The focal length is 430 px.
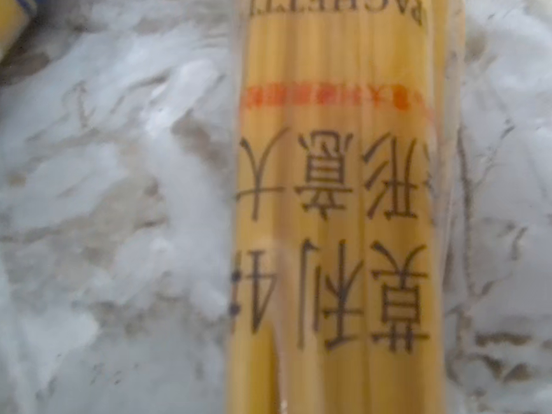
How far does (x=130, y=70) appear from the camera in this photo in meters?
0.147

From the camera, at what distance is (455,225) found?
125 millimetres

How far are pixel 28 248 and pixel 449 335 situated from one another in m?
0.118

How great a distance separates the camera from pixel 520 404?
109mm

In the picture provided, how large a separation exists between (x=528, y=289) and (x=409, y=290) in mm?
78

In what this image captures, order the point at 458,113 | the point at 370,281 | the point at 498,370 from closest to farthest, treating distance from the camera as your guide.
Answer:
the point at 370,281, the point at 498,370, the point at 458,113

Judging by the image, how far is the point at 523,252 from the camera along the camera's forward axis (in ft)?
0.399

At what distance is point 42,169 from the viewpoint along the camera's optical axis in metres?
0.137

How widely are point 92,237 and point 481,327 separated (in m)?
0.112

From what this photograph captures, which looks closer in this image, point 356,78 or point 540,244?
point 356,78

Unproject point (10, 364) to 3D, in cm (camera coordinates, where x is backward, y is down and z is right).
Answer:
(-12.1, 3.6, -6.5)

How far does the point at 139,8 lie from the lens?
0.154 m

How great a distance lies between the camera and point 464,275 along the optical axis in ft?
0.395

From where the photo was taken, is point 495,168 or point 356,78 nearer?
point 356,78

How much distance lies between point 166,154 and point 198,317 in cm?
4.7

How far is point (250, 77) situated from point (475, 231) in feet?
0.283

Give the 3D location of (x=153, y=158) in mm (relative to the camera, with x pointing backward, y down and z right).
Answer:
(-137, -14, -35)

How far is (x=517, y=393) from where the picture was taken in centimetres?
11.0

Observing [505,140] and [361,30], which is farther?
[505,140]

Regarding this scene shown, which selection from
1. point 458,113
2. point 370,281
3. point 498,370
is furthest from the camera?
point 458,113

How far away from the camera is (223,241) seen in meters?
0.128

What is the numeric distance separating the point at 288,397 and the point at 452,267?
0.079 m

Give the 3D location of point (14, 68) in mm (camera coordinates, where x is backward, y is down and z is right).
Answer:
(-148, -41, -79)
